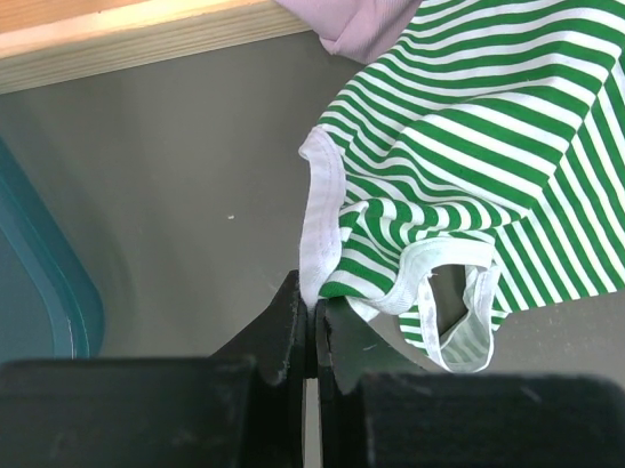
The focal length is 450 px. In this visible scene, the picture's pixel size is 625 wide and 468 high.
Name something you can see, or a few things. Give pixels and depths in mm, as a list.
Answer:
- teal plastic bin (7, 269): 329 mm

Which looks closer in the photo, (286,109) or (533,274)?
(533,274)

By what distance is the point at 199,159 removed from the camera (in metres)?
0.32

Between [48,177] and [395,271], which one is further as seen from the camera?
[48,177]

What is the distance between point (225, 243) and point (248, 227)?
0.066 feet

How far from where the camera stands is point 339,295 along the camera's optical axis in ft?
0.39

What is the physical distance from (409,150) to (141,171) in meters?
0.22

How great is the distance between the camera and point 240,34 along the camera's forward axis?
30.5cm

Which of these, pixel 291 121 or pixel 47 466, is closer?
pixel 47 466

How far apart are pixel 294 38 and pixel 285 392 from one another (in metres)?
0.31

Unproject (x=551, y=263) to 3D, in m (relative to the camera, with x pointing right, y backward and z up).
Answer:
(0.138, -0.258, -0.017)

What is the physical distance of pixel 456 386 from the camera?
0.108 feet

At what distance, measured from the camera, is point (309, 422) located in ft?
0.37

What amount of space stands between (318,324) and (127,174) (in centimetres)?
27.0

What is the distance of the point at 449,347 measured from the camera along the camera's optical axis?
290 mm

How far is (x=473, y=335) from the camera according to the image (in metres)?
0.28

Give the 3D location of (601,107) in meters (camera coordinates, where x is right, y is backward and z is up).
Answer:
(0.144, -0.219, 0.063)

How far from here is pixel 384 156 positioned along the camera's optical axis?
0.19 m
